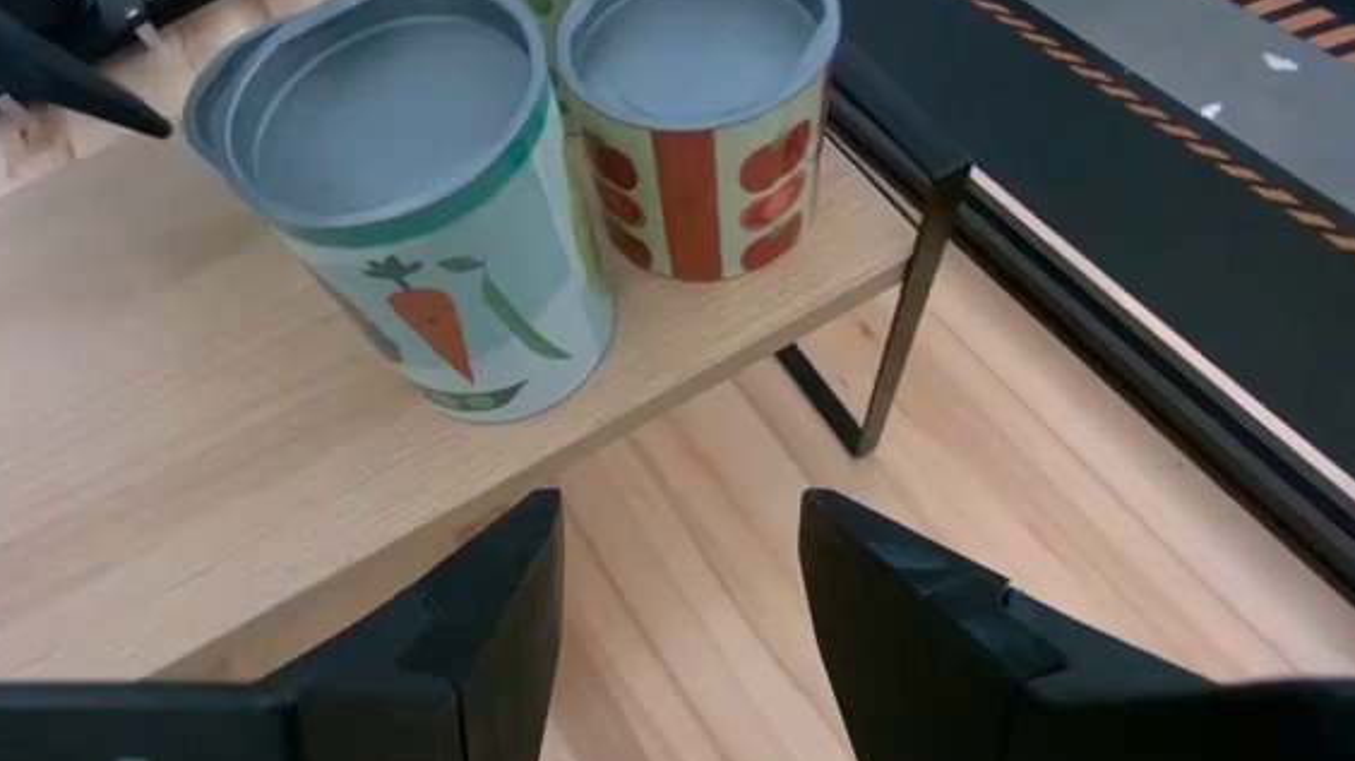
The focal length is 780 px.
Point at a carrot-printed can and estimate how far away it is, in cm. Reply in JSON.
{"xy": [421, 200], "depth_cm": 13.2}
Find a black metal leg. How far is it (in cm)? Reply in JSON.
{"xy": [906, 315], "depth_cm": 23.9}
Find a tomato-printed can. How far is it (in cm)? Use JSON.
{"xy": [702, 104], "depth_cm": 17.9}
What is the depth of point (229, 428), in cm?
22.1
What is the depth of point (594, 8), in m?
0.18
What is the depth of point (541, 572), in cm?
8.7
